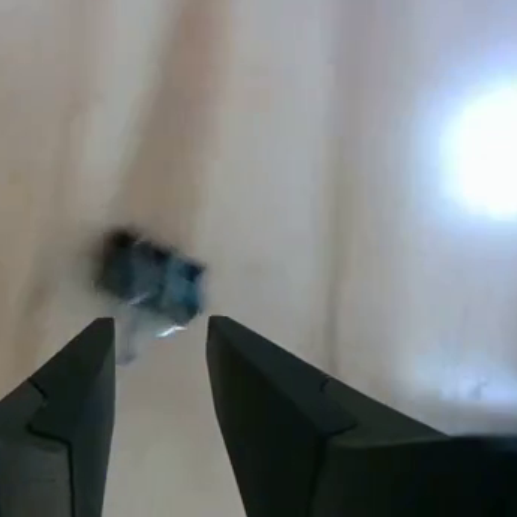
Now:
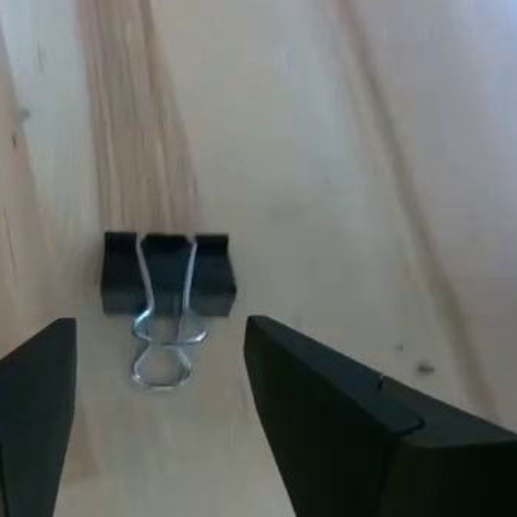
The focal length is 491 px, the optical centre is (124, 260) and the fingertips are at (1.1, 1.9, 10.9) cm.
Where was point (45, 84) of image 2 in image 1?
[122, 80]
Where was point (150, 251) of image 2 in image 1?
[142, 255]
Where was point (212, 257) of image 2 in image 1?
[191, 277]
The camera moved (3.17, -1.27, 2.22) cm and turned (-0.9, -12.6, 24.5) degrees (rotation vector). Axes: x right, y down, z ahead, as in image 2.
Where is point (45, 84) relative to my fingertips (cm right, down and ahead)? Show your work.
In image 1: (122, 80)
Lens distortion: small
Corrected for the turn = (122, 80) rotated by (0.9, 12.6, -24.5) degrees = (150, 65)
Disparity in x = 150 - 45 = 105 px
Pixels from centre = 150 - 124 = 26 px
Depth = (focal length * move right - pixels from centre * move ahead) / disparity = (491 * 3.17 - 26 * 2.22) / 105 = (1556.47 - 57.72) / 105 = 1498.75 / 105 = 14.3 cm
Right of the camera = (x - centre x) * depth / focal length = (45 - 124) * 14.3 / 491 = -2.3 cm
Down from the camera = (y - centre y) * depth / focal length = (84 - 260) * 14.3 / 491 = -5.1 cm
From the fingertips = (right, down, depth) - fingertips = (-2.3, -5.1, 14.3) - (1.1, 1.9, 10.9) = (-3.4, -7.0, 3.4) cm
Would closing now pinch that exact spot? no
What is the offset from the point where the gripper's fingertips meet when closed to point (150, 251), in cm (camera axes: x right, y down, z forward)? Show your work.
In image 1: (142, 255)
Lens distortion: small
Corrected for the turn = (142, 255) rotated by (0.9, 12.6, -24.5) degrees = (244, 217)
Disparity in x = 244 - 150 = 94 px
Pixels from centre = 244 - 124 = 120 px
Depth = (focal length * move right - pixels from centre * move ahead) / disparity = (491 * 3.17 - 120 * 2.22) / 94 = (1556.47 - 266.4) / 94 = 1290.07 / 94 = 13.7 cm
Right of the camera = (x - centre x) * depth / focal length = (150 - 124) * 13.7 / 491 = 0.7 cm
Down from the camera = (y - centre y) * depth / focal length = (251 - 260) * 13.7 / 491 = -0.3 cm
From the fingertips = (right, down, depth) - fingertips = (0.7, -0.3, 13.7) - (1.1, 1.9, 10.9) = (-0.4, -2.2, 2.8) cm
Would closing now pinch that exact spot? no
